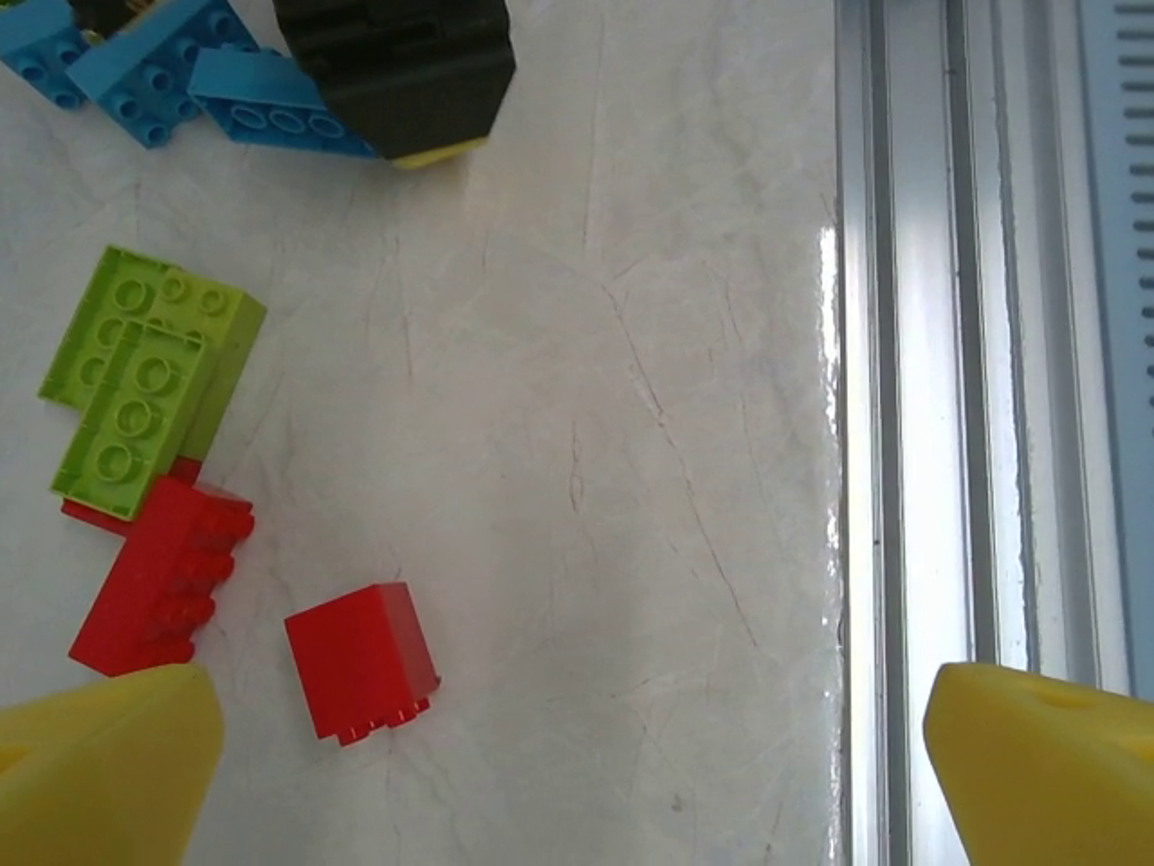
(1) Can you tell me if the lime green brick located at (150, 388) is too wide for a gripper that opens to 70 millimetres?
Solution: No.
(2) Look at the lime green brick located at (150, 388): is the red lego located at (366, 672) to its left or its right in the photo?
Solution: right
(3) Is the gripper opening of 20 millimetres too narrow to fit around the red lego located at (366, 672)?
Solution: Yes.
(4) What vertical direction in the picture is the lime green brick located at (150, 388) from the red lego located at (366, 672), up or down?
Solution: up
